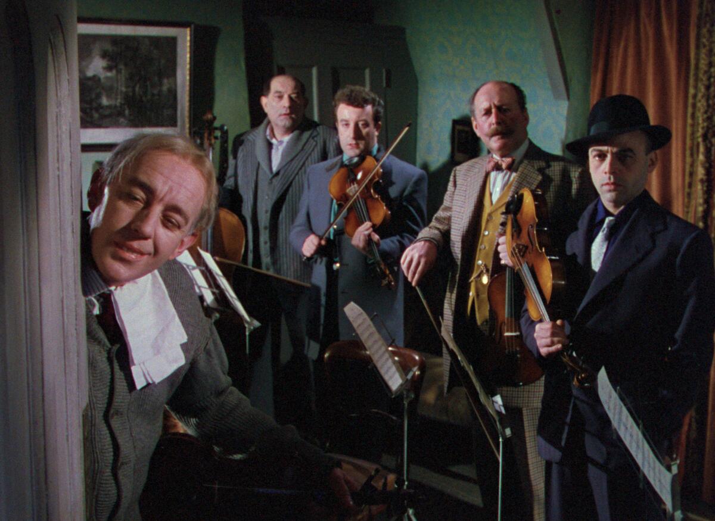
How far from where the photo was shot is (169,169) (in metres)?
1.33

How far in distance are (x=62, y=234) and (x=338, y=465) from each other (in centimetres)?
92

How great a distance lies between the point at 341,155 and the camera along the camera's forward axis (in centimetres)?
297

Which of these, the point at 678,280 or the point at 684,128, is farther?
the point at 684,128

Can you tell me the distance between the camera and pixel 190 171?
1.36 m

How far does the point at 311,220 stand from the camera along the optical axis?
2.99 m

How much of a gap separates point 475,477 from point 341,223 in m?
1.45

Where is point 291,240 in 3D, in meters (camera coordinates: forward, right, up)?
(2.97, -0.31, 0.09)

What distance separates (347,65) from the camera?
13.0 feet

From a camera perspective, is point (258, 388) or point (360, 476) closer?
point (360, 476)

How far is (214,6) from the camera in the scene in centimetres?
402

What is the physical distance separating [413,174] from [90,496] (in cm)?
201

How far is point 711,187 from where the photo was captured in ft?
7.73

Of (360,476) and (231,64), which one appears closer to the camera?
(360,476)

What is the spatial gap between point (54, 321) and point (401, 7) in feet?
12.4

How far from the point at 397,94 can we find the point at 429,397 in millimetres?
1936

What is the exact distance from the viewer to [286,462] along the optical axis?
60.4 inches

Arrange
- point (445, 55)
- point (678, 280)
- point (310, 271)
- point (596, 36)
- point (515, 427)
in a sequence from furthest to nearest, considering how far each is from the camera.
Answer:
1. point (445, 55)
2. point (310, 271)
3. point (596, 36)
4. point (515, 427)
5. point (678, 280)

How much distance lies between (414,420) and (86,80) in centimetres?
286

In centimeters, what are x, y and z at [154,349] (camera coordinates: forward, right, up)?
(140, -45, -20)

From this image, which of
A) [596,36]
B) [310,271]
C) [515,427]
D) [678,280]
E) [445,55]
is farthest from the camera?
[445,55]

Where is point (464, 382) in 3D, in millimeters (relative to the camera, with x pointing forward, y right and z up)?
(1570, 265, -303)

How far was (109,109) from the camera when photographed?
389 cm
